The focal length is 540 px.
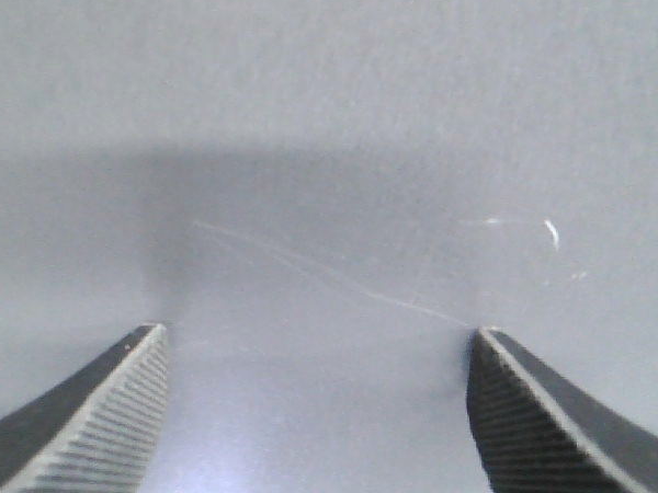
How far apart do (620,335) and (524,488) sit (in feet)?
0.156

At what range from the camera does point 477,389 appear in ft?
0.377

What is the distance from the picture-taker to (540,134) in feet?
0.352

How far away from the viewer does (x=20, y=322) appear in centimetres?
11.9

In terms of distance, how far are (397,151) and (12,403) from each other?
0.105 m

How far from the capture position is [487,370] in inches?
4.29

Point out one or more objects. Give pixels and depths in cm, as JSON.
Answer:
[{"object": "scratched grey panel", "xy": [326, 149], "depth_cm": 10.7}]

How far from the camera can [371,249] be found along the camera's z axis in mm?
115

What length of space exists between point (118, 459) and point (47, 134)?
0.205 ft

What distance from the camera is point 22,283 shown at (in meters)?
0.116

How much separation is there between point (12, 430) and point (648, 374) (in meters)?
0.127

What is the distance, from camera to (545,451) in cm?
8.7

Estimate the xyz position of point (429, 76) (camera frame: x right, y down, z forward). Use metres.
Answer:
(0.019, -0.033, 0.104)

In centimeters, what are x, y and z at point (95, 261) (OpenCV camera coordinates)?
(-4.9, 0.3, 11.5)

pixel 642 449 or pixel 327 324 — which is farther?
pixel 327 324

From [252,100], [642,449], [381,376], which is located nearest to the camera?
[642,449]

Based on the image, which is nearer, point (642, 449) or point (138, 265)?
point (642, 449)

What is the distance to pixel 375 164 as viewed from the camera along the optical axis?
0.357 ft
